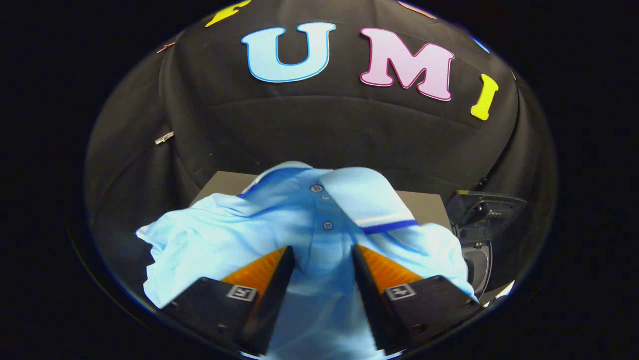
<question>Please compute the straight-line distance between the surface at column 403, row 131 and the surface at column 215, row 88.</question>
<answer>78.1 cm.</answer>
<question>The surface at column 277, row 72 from the surface at column 238, row 89, distance?</question>
<answer>16.4 cm.</answer>
<question>How much depth separates the surface at column 334, row 85 from the surface at column 403, row 131?</question>
<answer>11.0 cm.</answer>
<question>Find the depth of the surface at column 215, row 88.</question>
<answer>40.4 cm.</answer>
<question>Which is closer to the camera if you compare the surface at column 277, row 72 and the surface at column 353, row 132?</question>
<answer>The surface at column 277, row 72.</answer>
<question>What distance is there between the surface at column 411, row 128 and the surface at column 353, row 132?</question>
<answer>24.4 cm.</answer>
